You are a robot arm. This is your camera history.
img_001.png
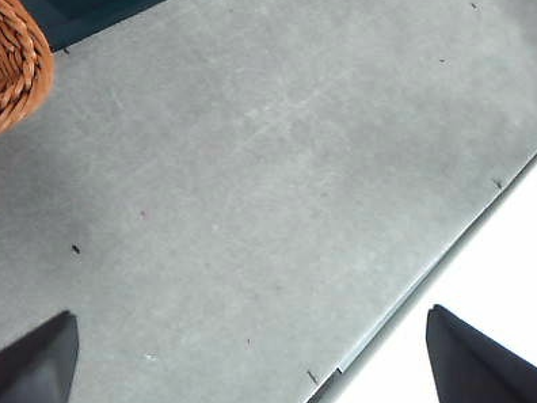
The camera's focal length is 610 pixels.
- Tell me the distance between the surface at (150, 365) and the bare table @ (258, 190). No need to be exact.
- about 13 cm
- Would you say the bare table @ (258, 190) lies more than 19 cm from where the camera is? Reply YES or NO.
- YES
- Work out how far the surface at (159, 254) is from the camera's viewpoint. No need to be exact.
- about 36 cm
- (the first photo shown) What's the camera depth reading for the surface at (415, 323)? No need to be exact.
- about 41 cm
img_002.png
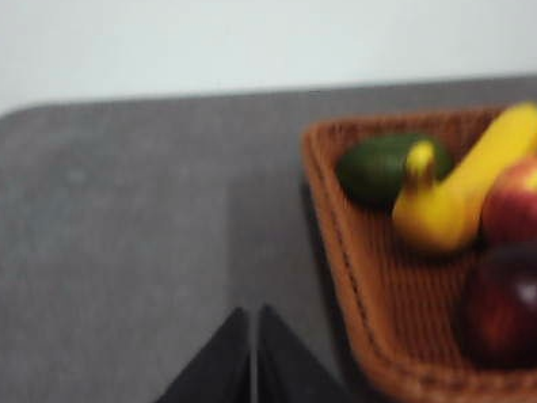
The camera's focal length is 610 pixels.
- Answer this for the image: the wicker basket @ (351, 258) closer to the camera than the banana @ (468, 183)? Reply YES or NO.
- YES
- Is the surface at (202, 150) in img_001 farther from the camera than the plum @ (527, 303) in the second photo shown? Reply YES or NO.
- YES
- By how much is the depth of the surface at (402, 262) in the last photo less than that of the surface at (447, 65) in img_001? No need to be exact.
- 9 cm
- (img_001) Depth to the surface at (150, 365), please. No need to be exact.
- about 34 cm
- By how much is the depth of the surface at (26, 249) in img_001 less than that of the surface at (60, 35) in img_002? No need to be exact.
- 38 cm
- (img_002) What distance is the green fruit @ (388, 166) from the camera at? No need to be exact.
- about 43 cm
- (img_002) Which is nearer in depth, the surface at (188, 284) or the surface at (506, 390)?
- the surface at (506, 390)
